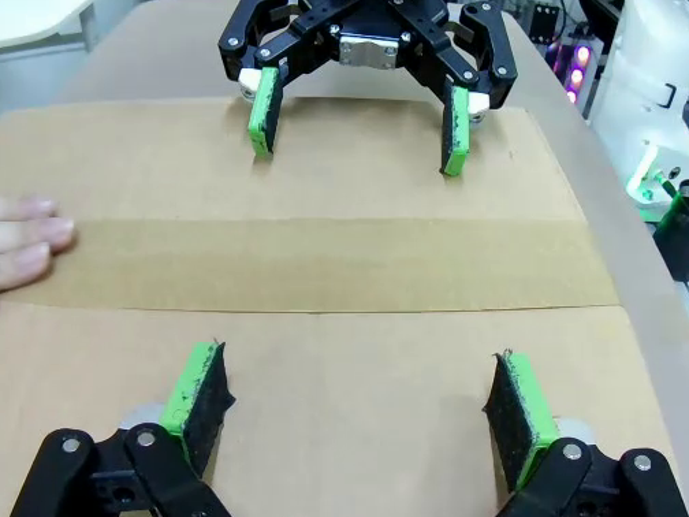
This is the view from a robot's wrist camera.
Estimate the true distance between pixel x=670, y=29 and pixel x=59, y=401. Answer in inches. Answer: About 26 in.
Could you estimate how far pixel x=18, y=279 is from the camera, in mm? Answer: About 176 mm.
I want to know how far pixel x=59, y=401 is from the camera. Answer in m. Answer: It's 0.14 m away.
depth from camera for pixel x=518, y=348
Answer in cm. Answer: 17 cm or so.
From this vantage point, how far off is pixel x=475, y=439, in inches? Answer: 5 in or so.
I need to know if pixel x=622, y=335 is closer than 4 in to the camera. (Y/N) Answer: N
